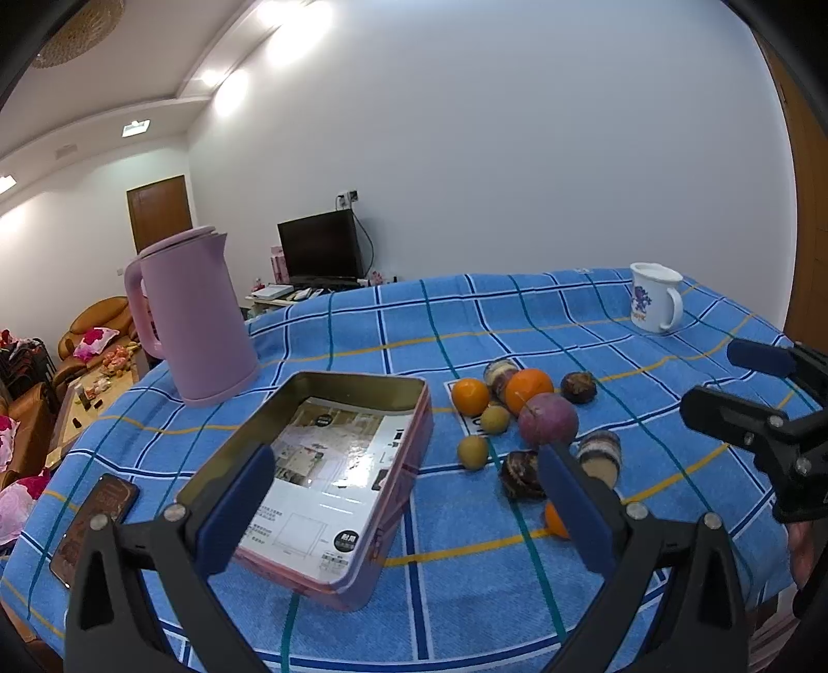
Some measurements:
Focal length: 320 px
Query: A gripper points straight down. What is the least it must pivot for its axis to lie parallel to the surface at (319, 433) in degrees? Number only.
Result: 90
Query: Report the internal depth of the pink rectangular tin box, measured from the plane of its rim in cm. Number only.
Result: 4.3
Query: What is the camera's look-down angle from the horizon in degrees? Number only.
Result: 25
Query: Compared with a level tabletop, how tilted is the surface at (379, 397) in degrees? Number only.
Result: 88
